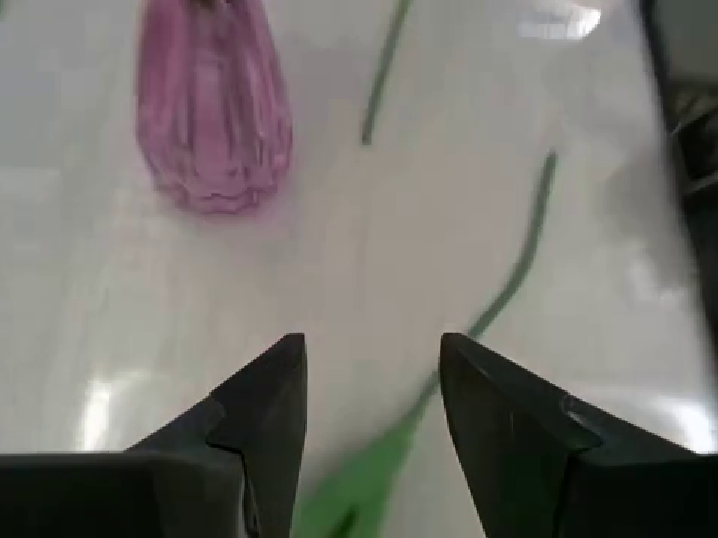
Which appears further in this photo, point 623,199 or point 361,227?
point 623,199

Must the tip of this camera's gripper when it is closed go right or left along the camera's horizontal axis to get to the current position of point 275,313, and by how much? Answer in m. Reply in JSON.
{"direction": "left", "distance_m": 0.042}

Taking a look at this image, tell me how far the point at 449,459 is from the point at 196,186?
163 millimetres

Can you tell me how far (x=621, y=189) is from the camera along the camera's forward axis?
0.969ft

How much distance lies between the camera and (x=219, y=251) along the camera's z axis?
227 mm

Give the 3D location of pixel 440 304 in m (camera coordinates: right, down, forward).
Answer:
(0.040, 0.018, 0.244)

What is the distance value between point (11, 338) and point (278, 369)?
17.3 centimetres

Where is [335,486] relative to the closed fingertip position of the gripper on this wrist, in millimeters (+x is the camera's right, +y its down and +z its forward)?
(-13, 73, 95)

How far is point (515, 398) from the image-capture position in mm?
74

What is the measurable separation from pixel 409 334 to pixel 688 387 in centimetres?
15.3

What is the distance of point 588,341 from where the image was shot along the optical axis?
0.256m

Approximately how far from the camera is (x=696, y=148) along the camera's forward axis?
0.284 metres

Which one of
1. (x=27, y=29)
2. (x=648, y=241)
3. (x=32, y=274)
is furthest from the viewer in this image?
(x=648, y=241)

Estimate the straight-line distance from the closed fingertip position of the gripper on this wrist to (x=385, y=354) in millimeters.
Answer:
121

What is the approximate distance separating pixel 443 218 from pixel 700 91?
0.190 meters

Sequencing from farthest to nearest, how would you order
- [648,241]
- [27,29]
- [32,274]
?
1. [648,241]
2. [27,29]
3. [32,274]

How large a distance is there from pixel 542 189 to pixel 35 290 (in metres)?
0.264

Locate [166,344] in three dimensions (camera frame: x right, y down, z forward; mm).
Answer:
(-85, 33, 208)

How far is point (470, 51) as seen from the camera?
0.306m

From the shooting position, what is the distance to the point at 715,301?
279 millimetres

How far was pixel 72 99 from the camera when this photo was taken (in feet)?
0.774

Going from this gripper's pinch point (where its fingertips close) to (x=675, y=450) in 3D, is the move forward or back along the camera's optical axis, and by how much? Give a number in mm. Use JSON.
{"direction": "back", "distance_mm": 49}

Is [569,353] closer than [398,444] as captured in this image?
No

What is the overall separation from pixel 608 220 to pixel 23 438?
0.310 metres

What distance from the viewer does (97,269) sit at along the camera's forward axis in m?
0.212

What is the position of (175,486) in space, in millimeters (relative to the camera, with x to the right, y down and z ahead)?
(-15, 18, 38)

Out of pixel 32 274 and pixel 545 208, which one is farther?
pixel 545 208
